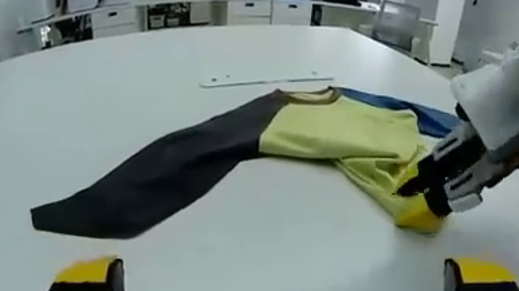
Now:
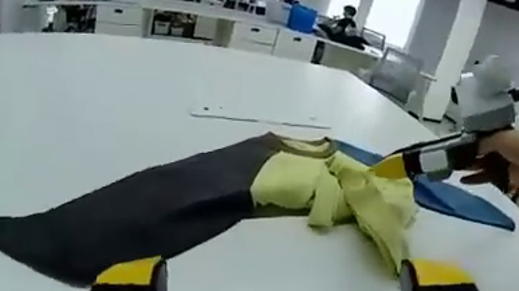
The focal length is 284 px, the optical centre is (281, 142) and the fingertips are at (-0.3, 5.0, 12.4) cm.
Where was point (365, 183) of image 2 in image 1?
[372, 122]
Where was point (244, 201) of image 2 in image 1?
[258, 148]
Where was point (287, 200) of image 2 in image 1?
[298, 144]
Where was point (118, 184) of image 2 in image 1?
[142, 153]
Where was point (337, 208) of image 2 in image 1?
[347, 147]
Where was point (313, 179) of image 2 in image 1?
[321, 123]
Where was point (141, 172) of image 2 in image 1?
[161, 139]
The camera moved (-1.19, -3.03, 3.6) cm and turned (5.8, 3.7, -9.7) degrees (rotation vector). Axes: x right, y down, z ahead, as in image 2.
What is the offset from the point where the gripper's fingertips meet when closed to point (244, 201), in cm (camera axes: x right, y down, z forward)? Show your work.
Match in image 1: (258, 148)
Lens distortion: small
With the camera's turn undone = (258, 148) rotated by (-5.8, -3.7, 9.7) degrees = (236, 171)
Parallax in y = 171 - 201 = -30 px
Pixels from centre = 171 - 142 = 29 px
Depth = (focal length · move down - pixels from centre · move ahead) / parallax = (284 · (-3.03) - 29 · 3.6) / (-30) = (-860.52 - 104.4) / (-30) = -964.92 / (-30) = 32.2 cm
Right of the camera = (x - centre x) · depth / focal length = (244 - 281) · 32.2 / 284 = -4.2 cm
Down from the camera = (y - centre y) · depth / focal length = (201 - 142) · 32.2 / 284 = 6.7 cm
Offset = (right, down, depth) - fingertips = (-4.2, 6.7, 32.2) - (-0.3, 5.0, 12.4) = (-3.9, 1.7, 19.8) cm
Between the fingers? no
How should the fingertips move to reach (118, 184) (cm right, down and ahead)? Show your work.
Match in image 1: (142, 153)
Lens distortion: too large to triangulate
Depth ≈ 28.1 cm
Right of the camera ≈ -18.4 cm
Down from the camera ≈ 4.7 cm
Offset = (right, down, depth) - fingertips = (-18.4, 4.7, 28.1) - (-0.3, 5.0, 12.4) = (-18.1, -0.3, 15.7) cm
Between the fingers? no
